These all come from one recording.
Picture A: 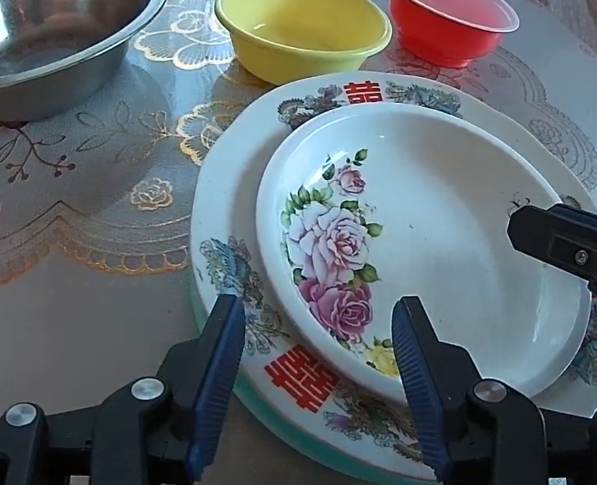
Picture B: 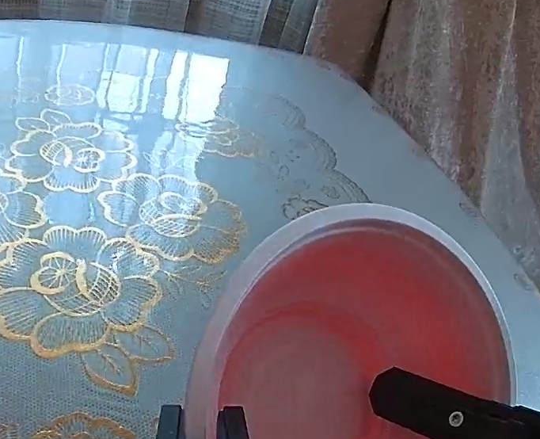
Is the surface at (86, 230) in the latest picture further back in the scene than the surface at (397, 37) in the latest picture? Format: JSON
{"estimate": false}
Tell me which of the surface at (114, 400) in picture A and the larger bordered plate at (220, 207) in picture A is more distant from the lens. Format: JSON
{"estimate": "larger bordered plate at (220, 207) in picture A"}
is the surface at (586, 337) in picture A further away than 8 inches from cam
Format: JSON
{"estimate": false}
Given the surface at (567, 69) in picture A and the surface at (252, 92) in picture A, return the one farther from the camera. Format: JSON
{"estimate": "surface at (567, 69) in picture A"}
